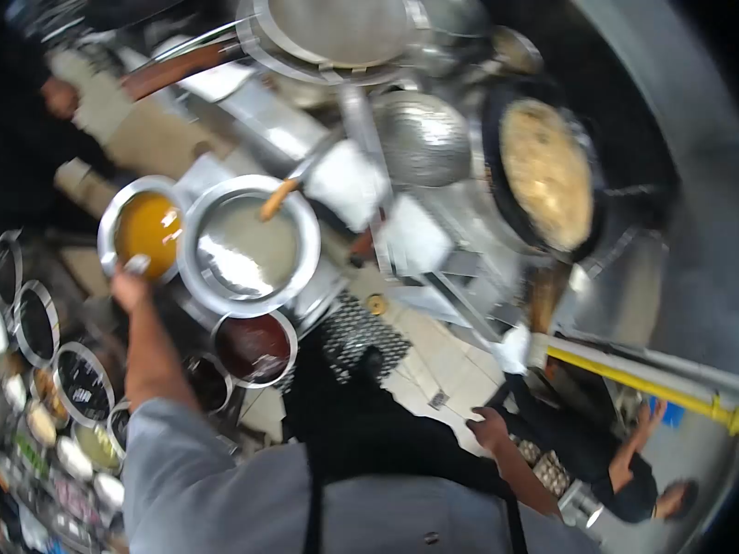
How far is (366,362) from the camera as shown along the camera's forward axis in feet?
4.10

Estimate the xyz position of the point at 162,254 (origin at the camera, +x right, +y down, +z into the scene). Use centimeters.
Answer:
(-54.7, -6.7, 60.8)

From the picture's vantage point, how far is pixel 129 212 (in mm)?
516

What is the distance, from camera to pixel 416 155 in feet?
1.85

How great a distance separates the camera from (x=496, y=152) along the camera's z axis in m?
0.51

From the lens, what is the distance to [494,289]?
59.1 centimetres

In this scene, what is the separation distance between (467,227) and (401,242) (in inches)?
7.77

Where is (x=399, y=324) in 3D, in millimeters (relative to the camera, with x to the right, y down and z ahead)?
(149, 229, 1374)

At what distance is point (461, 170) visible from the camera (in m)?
0.56

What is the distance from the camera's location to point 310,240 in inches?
21.81

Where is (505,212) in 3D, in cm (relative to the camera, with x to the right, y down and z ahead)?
(30.0, -14.0, 56.0)

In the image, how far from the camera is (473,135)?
0.53m

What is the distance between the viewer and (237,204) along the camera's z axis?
0.60 meters

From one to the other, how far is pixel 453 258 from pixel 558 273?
1.261ft
